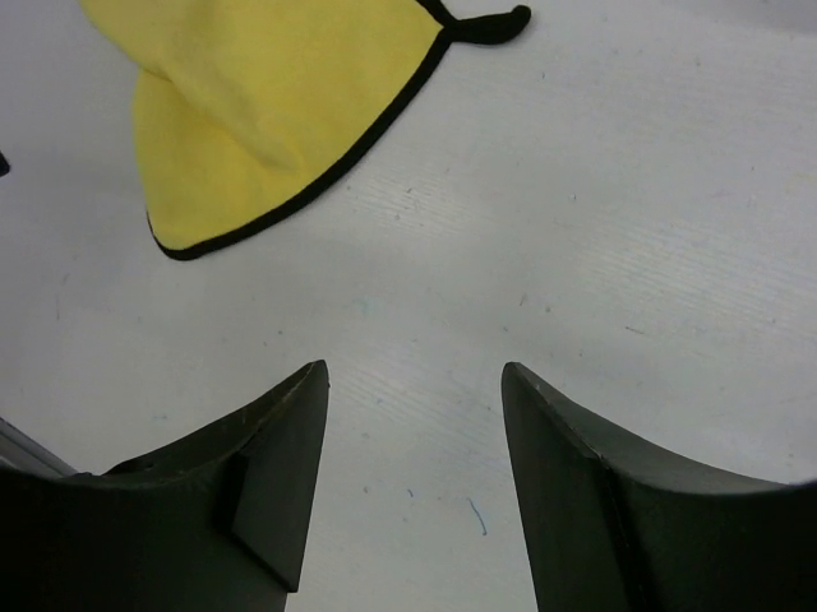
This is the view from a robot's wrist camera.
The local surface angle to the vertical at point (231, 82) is 44°.
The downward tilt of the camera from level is 69°.
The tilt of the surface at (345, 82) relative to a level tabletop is 0°.
